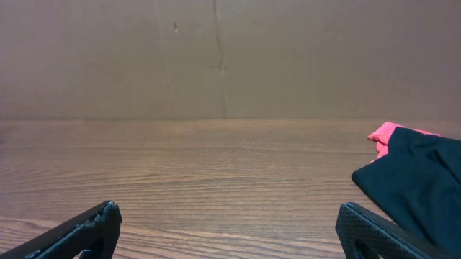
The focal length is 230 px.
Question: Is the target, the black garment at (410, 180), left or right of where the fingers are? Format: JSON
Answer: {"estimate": "right"}

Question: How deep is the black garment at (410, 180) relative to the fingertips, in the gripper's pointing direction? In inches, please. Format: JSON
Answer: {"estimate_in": 8.2}

